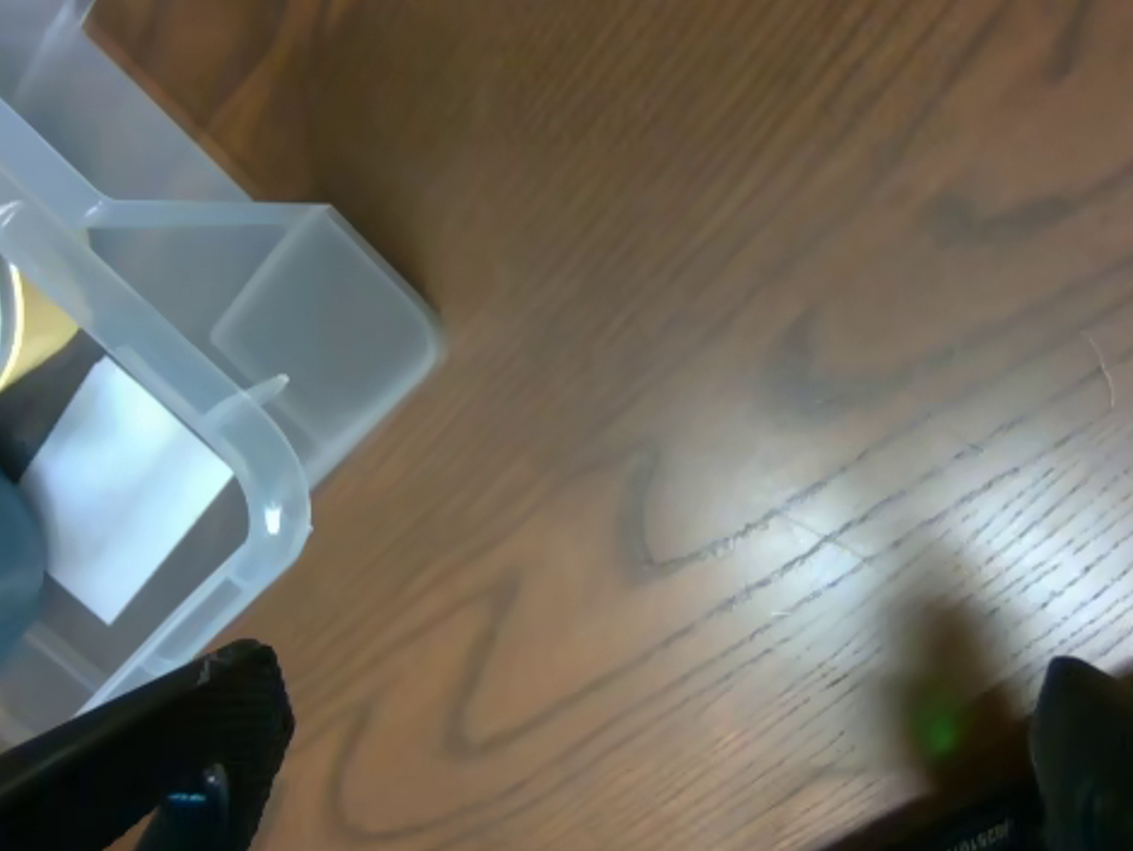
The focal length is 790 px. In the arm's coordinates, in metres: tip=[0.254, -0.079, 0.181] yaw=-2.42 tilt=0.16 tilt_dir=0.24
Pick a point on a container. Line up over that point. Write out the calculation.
Container: at (230, 290)
Going straight down, the gripper lands at: (732, 340)
Gap right in the image: about -0.191 m
Gap up in the image: about 0.012 m
Image right, in the arm's axes = (cos(yaw), sin(yaw)) = (cos(-2.42), sin(-2.42)) = (-0.751, -0.661)
Image up, in the arm's axes = (-sin(yaw), cos(yaw)) = (0.661, -0.751)
Move = gap right * image right + gap up * image up = -0.191 * (-0.751, -0.661) + 0.012 * (0.661, -0.751) = (0.151, 0.117) m
New position = tip + move = (0.254, -0.079) + (0.151, 0.117) = (0.405, 0.038) m
Length of the move = sqrt(0.151^2 + 0.117^2) = 0.191 m
Already lined up (within 0.02 m)? 0.191 >= 0.02, so no
